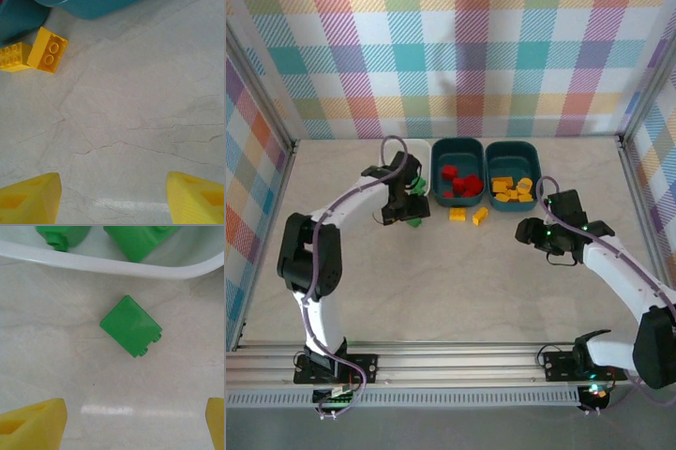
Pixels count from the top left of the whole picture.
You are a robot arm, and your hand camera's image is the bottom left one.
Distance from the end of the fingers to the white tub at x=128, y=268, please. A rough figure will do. Estimated at 0.07 m.
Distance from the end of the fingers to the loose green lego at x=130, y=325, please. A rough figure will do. Estimated at 0.06 m.
